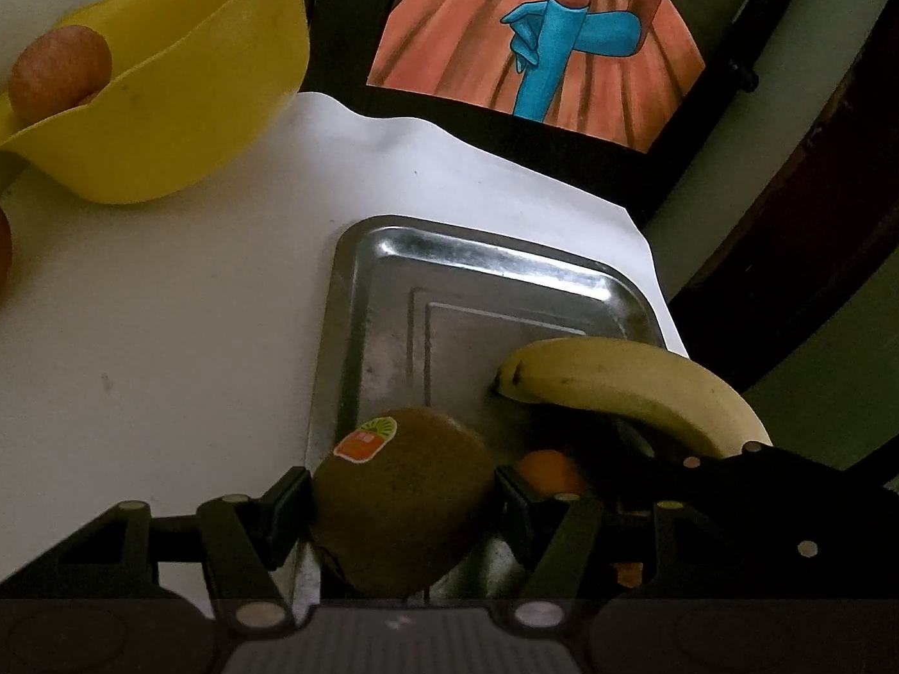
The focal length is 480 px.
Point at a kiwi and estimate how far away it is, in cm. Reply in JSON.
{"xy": [397, 517], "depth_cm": 12.2}
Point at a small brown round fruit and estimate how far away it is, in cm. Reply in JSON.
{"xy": [63, 66], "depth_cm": 16.7}
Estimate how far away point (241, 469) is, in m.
0.178
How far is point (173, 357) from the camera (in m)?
0.195
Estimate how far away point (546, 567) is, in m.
0.073
